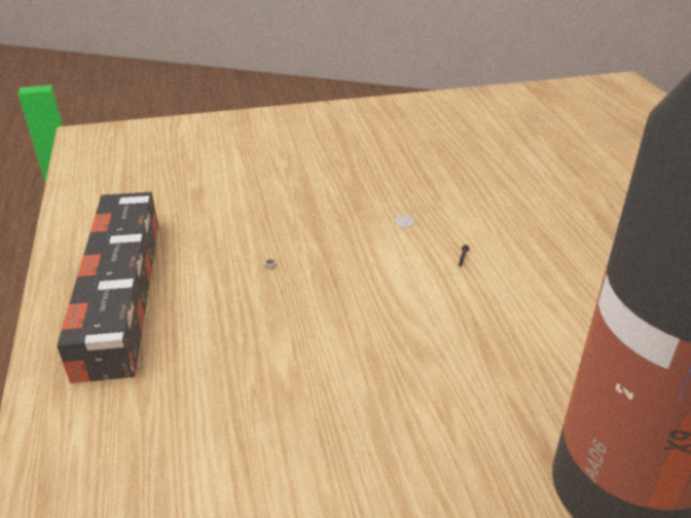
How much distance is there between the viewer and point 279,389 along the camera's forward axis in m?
0.483

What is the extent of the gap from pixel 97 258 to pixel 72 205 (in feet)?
0.514

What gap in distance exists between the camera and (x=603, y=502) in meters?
0.374

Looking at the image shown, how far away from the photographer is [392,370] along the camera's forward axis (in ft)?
1.625

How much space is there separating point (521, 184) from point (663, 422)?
1.335ft

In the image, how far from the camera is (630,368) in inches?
12.65

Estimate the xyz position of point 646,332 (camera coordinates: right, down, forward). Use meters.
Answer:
(0.134, 0.033, 0.306)

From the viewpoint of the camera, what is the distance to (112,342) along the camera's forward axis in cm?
47.0

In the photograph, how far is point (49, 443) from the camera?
1.470 ft

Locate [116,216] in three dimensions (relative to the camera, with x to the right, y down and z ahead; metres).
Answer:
(-0.190, -0.036, 0.588)

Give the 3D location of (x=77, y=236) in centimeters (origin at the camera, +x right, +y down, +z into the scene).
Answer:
(-23.8, -2.0, 63.0)

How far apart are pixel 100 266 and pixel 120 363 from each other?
89 millimetres

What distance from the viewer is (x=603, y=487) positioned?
36.9 centimetres

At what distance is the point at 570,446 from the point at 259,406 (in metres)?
0.202

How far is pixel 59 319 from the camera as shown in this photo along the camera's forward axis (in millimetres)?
542

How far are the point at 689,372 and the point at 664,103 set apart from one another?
0.385ft

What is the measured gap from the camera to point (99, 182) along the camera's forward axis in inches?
27.79

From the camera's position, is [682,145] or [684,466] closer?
[682,145]
